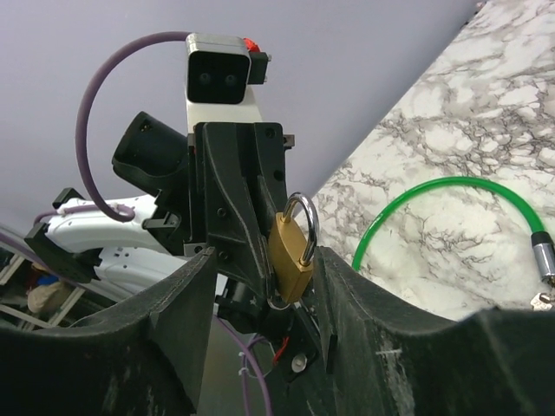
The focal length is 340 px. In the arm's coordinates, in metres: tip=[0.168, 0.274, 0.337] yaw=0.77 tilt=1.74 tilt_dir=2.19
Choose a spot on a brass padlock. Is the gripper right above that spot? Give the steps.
Brass padlock: pixel (291, 253)
Going straight down, the gripper lands at: (293, 274)
Gap right in the image ≈ 0.004 m
Gap up in the image ≈ 0.007 m
Image right, in the arm's axes = (cos(yaw), sin(yaw)) = (cos(0.77), sin(0.77)) = (0.718, 0.696)
Image up, in the arm's axes = (-sin(yaw), cos(yaw)) = (-0.696, 0.718)
Move = gap right × image right + gap up × image up = 0.004 × (0.718, 0.696) + 0.007 × (-0.696, 0.718) = (-0.002, 0.008) m
Target = tip + move = (0.168, 0.274) + (-0.002, 0.008) = (0.166, 0.282) m
Distance to move = √((-0.002)² + 0.008²) = 0.008 m
Lined up (within 0.02 m)? 0.008 < 0.02, so yes
